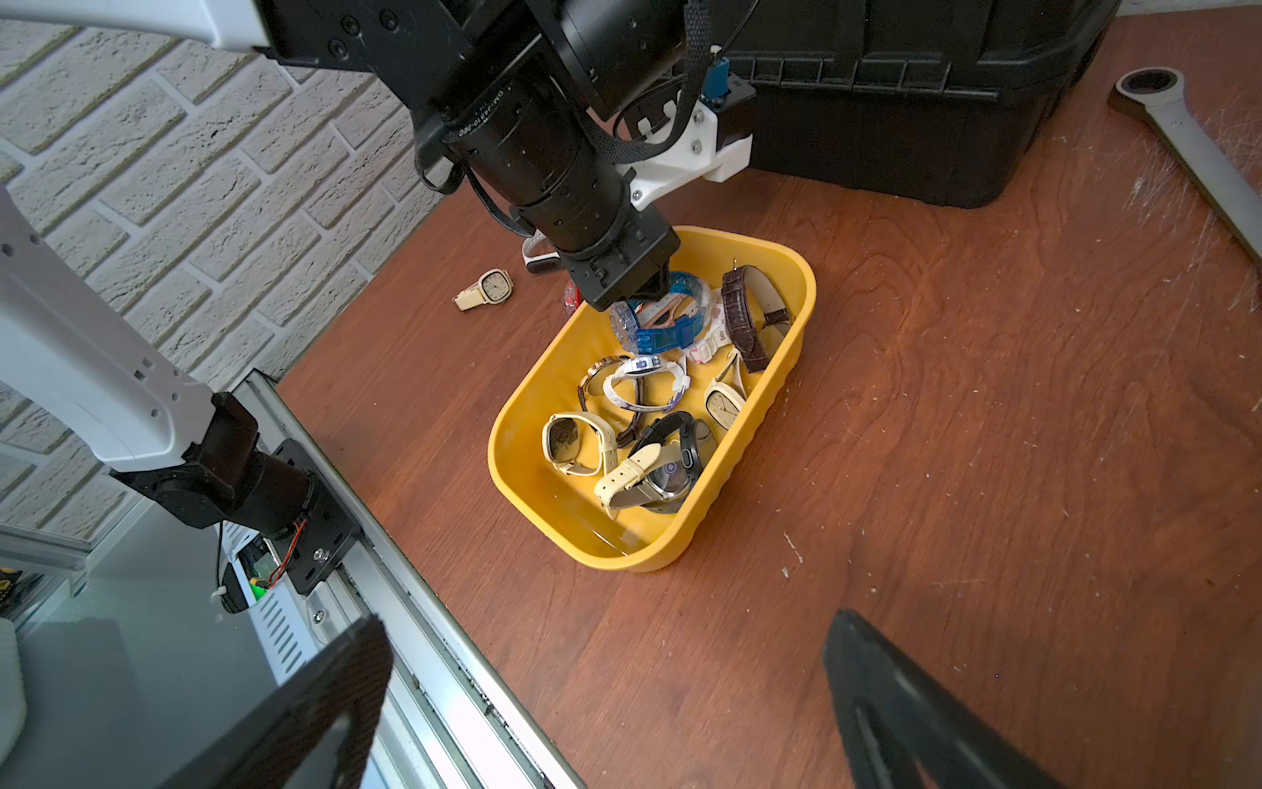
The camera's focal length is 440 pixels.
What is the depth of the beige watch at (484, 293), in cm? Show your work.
True span ≈ 6.5 cm
Opposite edges: (464, 310), (508, 276)
Span in the image = √((508 − 464)² + (310 − 276)²) = 56 px
Distance = focal length × true span / span in the image = 440 × 6.5 / 56 = 51.1 cm
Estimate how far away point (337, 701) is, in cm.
7.1
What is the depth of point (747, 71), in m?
0.367
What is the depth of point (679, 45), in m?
0.192
